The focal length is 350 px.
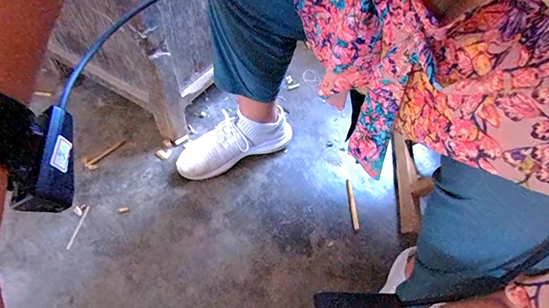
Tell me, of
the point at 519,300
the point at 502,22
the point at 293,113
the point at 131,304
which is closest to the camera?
the point at 502,22

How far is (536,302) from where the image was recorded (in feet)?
0.694

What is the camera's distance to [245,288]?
1.988 feet

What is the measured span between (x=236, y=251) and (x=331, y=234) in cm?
18.5

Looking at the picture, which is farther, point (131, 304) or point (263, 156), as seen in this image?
point (263, 156)

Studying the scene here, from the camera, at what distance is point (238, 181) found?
73.4 cm

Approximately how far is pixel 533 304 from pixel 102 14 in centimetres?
60.0

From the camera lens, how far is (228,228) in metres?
0.673

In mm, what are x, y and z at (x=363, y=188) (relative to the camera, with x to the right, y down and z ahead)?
(191, 75, 744)

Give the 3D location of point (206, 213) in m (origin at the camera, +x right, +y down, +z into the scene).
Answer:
(-0.136, 0.119, 0.693)

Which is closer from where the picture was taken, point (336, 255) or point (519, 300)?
point (519, 300)

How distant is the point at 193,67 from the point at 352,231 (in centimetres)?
47.4

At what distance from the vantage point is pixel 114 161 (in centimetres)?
76.6

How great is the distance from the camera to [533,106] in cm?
17.2

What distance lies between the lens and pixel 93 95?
0.881 m

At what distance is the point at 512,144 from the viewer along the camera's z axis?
0.596ft

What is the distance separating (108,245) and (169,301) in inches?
6.55

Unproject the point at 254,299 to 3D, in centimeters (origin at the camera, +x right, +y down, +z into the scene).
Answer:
(-3.5, 25.1, 59.6)

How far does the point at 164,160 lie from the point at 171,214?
13.9cm

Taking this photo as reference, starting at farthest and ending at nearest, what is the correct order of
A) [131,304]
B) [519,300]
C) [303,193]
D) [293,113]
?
[293,113], [303,193], [131,304], [519,300]

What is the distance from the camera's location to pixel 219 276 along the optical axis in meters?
0.620

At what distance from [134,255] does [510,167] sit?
624 mm

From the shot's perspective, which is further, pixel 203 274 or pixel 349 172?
pixel 349 172
